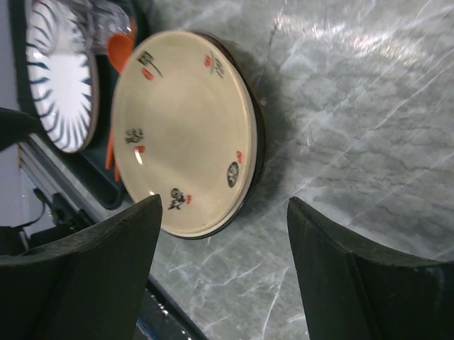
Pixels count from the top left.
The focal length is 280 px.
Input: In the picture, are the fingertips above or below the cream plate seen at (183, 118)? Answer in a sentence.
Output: The fingertips appear below the cream plate seen at (183, 118) in the picture.
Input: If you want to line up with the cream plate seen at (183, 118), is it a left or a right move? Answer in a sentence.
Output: The cream plate seen at (183, 118) lies to the gripper's left.
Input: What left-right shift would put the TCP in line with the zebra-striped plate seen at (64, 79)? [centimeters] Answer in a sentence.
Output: To be in line with the zebra-striped plate seen at (64, 79), the fingertips should slide 23.2 cm to the left.
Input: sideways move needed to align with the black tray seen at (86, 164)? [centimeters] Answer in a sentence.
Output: Measured left/right from the fingertips, the black tray sits 20.4 cm to the left.
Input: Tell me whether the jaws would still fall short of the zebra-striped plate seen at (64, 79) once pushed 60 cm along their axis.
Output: no
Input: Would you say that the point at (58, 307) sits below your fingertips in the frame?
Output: Yes.
